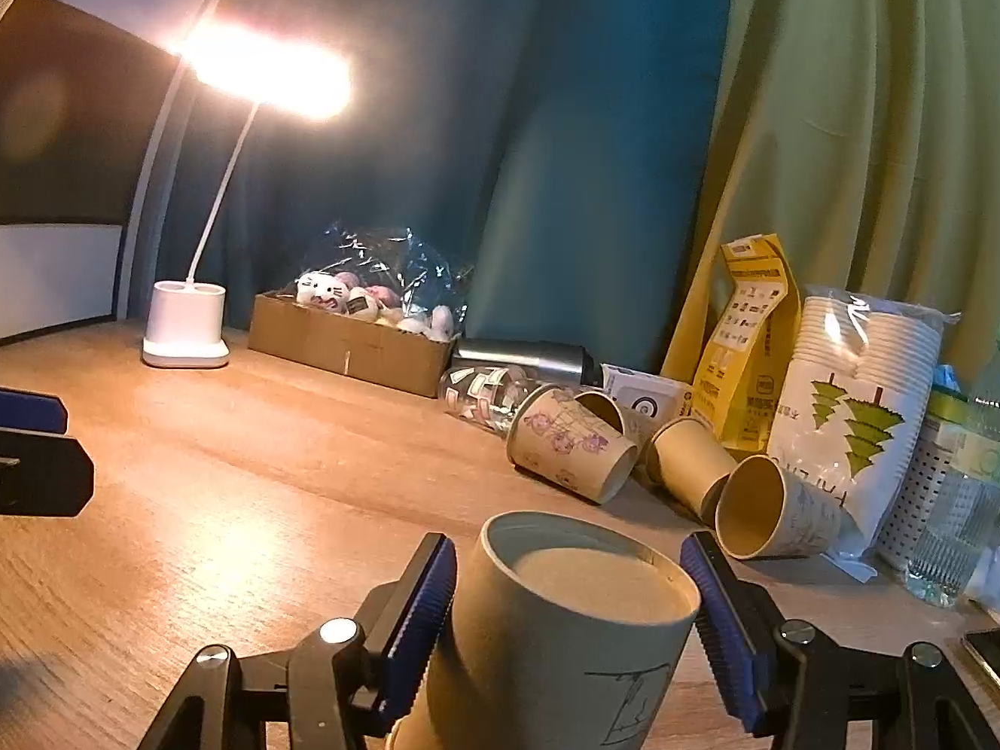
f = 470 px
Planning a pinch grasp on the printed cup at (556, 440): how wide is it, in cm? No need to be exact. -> 6 cm.
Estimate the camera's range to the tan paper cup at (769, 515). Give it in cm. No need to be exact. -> 31 cm.
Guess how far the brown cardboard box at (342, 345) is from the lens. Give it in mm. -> 476 mm.
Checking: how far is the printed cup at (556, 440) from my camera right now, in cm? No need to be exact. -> 34 cm.
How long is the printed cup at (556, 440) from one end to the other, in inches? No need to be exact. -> 4 in.
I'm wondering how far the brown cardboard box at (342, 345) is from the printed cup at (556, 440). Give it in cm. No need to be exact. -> 30 cm.
